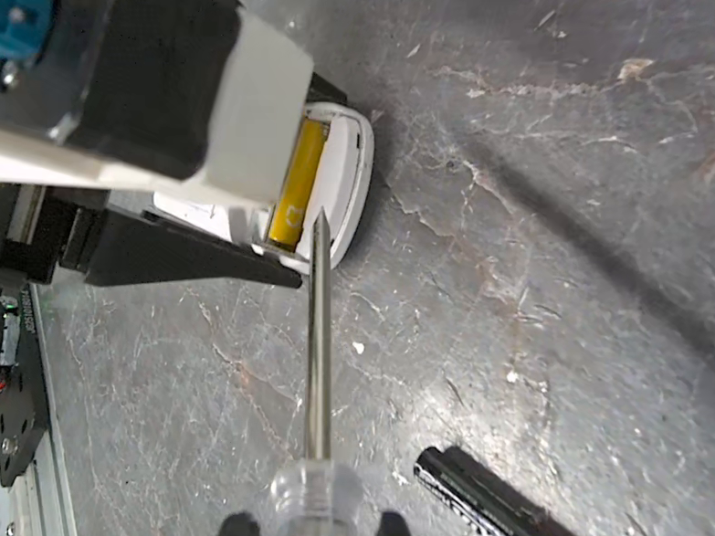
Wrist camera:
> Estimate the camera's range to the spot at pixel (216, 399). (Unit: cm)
It's 26.5 cm away.
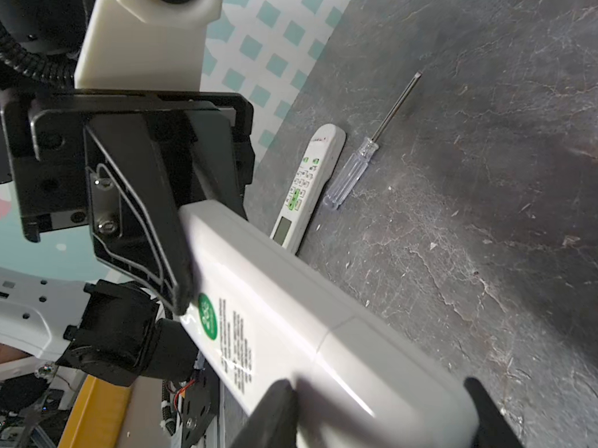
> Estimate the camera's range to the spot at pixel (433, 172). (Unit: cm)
It's 26.0 cm away.
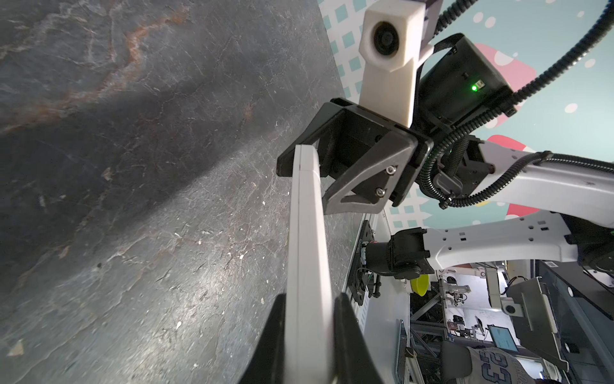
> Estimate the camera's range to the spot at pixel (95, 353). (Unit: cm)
It's 12.3 cm away.
